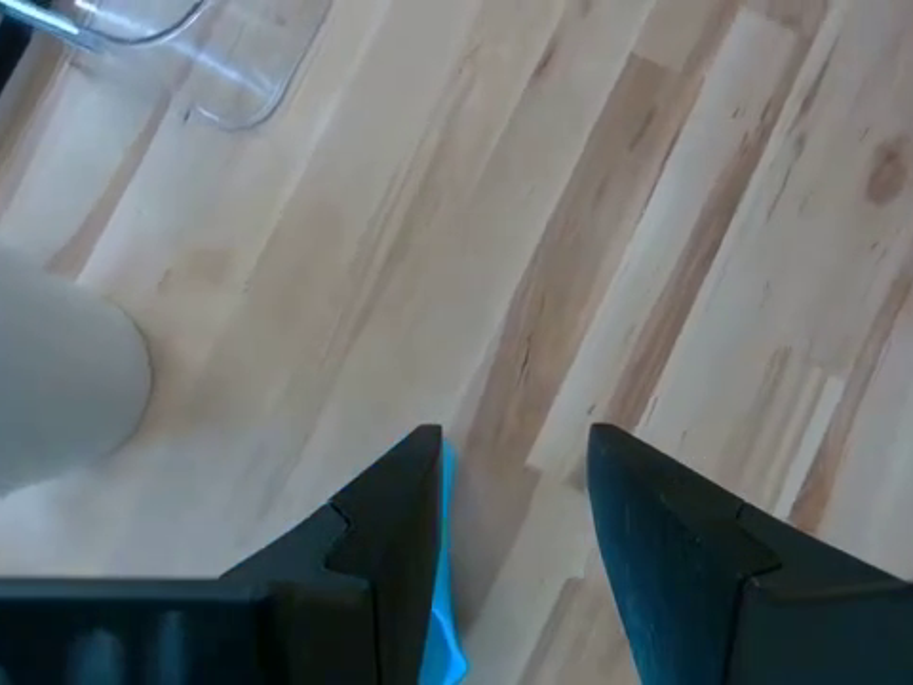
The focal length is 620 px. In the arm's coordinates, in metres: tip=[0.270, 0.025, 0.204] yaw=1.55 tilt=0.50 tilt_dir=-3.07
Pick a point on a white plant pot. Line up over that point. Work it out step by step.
White plant pot: at (58, 360)
Going straight down, the gripper lands at: (508, 444)
Gap right in the picture ~ -0.180 m
Gap up in the picture ~ 0.033 m
Picture right, in the arm's axes = (cos(yaw), sin(yaw)) = (cos(1.55), sin(1.55)) = (0.021, 1.000)
Picture up, in the arm's axes = (-sin(yaw), cos(yaw)) = (-1.000, 0.021)
Move = gap right * picture right + gap up * picture up = -0.180 * (0.021, 1.000) + 0.033 * (-1.000, 0.021) = (-0.037, -0.179) m
Goal = tip + move = (0.270, 0.025) + (-0.037, -0.179) = (0.233, -0.154) m
Distance to move = sqrt((-0.037)**2 + (-0.179)**2) = 0.183 m
Lined up to begin with (within 0.02 m)? 0.183 >= 0.02, so no
